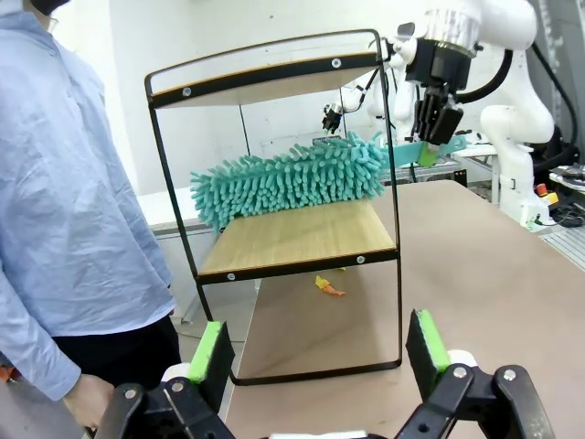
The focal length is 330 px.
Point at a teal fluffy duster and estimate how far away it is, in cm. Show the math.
Location: (335, 169)
Endpoints: (285, 154), (297, 207)
Size in the image = sqrt((297 - 285)^2 + (207 - 154)^2) = 54 px
True size: about 7.6 cm
Depth = focal length * true size / size in the image = 330 * 7.6 / 54 = 46.4 cm
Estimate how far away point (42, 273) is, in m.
0.340
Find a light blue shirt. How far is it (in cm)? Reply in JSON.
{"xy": [84, 272], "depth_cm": 39.8}
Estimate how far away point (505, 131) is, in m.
0.819
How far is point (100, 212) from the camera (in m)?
0.430
